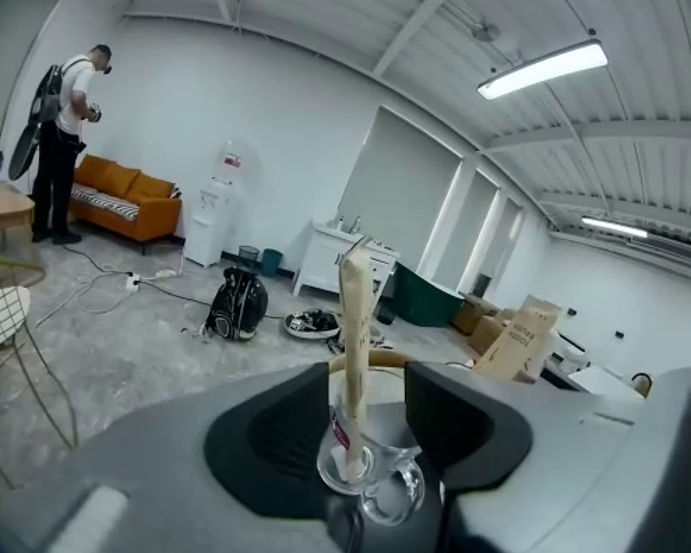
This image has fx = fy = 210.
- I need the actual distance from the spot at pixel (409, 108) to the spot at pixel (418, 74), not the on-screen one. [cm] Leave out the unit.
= 53
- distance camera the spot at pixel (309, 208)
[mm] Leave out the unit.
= 2514
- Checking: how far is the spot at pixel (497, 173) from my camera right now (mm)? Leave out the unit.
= 2895
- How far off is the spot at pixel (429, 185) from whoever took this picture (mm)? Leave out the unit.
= 2819
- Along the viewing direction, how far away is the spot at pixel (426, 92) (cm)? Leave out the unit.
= 202
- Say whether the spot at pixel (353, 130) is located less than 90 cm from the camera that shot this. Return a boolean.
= False
